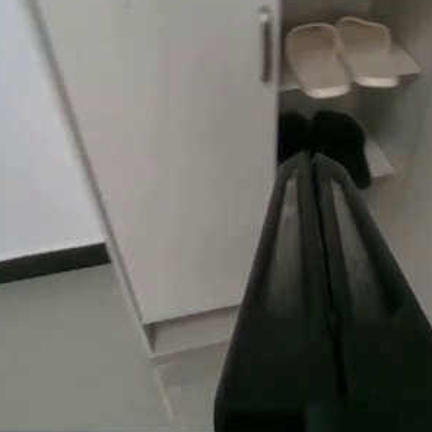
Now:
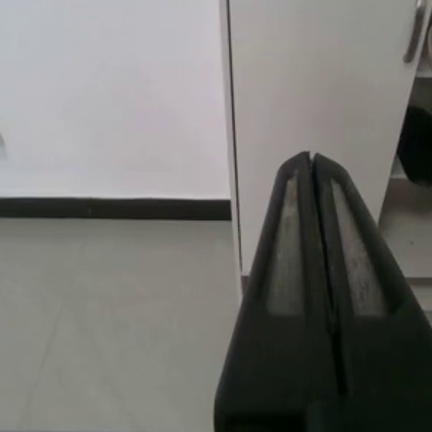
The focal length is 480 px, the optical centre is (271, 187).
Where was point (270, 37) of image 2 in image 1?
[108, 75]
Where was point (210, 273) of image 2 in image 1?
[111, 322]
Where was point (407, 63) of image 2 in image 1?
[265, 82]
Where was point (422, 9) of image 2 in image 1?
[269, 23]
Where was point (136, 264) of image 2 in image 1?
[24, 331]
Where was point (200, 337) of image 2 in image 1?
[109, 397]
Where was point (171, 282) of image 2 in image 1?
[67, 342]
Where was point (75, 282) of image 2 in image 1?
out of view
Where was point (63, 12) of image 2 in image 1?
out of view
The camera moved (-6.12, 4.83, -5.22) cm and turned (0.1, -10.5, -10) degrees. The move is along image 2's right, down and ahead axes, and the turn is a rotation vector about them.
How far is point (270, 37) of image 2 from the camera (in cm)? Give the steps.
Same point in image 1: (108, 75)
Lens distortion: small
With the camera's turn undone = (108, 75) rotated by (-0.1, 10.5, 10) degrees = (222, 62)
Disparity in x = 222 - 270 = -48 px
Pixels from centre = 222 - 271 = -49 px
Depth = (focal length × move right - pixels from centre × move ahead) / disparity = (480 × (-6.12) - (-49) × (-5.22)) / (-48) = (-2937.6 - 255.78) / (-48) = -3193.38 / (-48) = 66.5 cm
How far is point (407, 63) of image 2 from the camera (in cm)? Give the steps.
Same point in image 1: (265, 82)
Lens distortion: small
With the camera's turn undone = (265, 82) rotated by (-0.1, 10.5, 10) degrees = (372, 89)
Disparity in x = 372 - 407 = -35 px
Pixels from centre = 372 - 271 = 101 px
Depth = (focal length × move right - pixels from centre × move ahead) / disparity = (480 × (-6.12) - 101 × (-5.22)) / (-35) = (-2937.6 - (-527.22)) / (-35) = -2410.38 / (-35) = 68.9 cm
